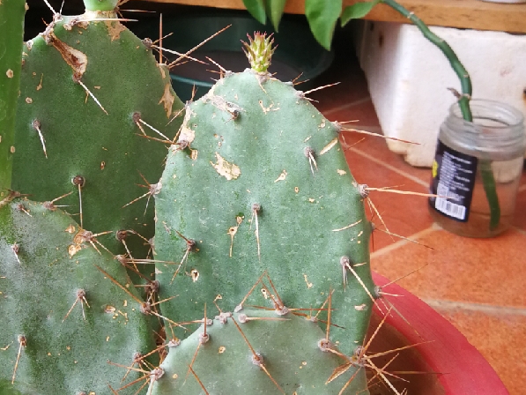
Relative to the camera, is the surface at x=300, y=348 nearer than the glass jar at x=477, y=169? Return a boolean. true
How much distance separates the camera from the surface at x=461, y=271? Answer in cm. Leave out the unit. 121.1
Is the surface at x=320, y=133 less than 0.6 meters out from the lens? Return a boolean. false
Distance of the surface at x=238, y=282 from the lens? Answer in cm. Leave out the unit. 78.6
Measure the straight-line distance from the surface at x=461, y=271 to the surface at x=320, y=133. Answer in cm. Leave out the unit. 51.6
